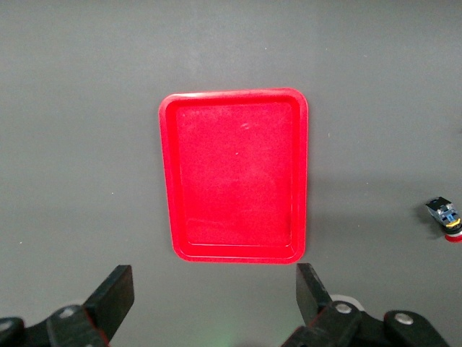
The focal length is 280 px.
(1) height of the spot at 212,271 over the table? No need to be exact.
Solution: 0 millimetres
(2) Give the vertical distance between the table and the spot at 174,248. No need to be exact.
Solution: 18 millimetres
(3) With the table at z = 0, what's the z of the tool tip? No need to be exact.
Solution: 382 millimetres
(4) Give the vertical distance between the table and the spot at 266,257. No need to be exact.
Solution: 21 millimetres
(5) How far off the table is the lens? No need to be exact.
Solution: 523 millimetres
